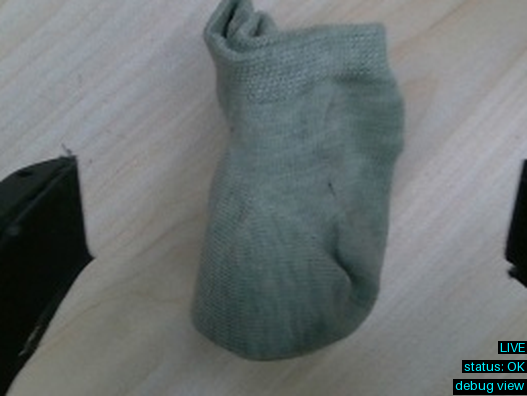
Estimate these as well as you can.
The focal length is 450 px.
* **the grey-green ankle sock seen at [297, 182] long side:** 3in
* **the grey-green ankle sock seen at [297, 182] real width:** 2in
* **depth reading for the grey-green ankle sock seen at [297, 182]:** 4in
